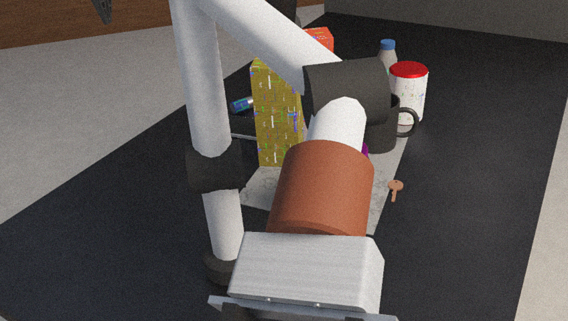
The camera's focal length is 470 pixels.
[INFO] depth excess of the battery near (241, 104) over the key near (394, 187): 232 millimeters.
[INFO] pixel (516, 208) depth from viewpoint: 723 millimeters.
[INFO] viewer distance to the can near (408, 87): 884 millimeters.
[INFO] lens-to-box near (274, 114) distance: 781 millimeters.
